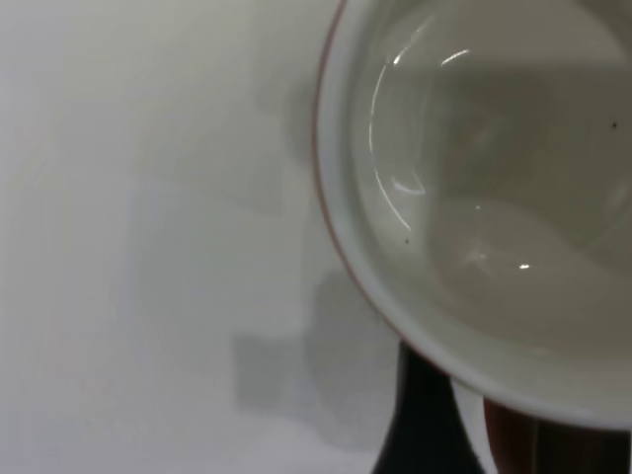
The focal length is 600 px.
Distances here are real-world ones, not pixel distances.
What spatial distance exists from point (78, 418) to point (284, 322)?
74mm

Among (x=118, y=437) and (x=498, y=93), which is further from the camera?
(x=118, y=437)

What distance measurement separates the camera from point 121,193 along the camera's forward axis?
0.596 ft

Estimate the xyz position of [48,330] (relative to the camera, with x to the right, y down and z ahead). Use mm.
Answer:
(-85, 27, 191)

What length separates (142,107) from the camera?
177mm

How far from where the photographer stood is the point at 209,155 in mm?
176

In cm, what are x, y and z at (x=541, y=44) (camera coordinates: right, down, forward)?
(5.8, -5.3, 16.3)

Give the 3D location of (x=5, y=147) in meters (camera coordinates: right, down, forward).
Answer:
(-0.095, -0.029, 0.183)

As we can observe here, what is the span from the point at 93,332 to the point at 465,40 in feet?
0.457

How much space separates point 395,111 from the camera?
6.75 inches

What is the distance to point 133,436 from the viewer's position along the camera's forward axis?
0.630 ft

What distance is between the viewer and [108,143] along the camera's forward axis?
0.590 ft

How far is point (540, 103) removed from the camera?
0.166 metres

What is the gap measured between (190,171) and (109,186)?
26 millimetres

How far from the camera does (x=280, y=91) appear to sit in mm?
171

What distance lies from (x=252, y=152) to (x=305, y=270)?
0.038 m

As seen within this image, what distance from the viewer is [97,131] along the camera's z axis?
180mm

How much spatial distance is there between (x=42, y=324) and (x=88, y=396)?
0.027 meters

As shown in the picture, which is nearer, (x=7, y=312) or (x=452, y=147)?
(x=452, y=147)
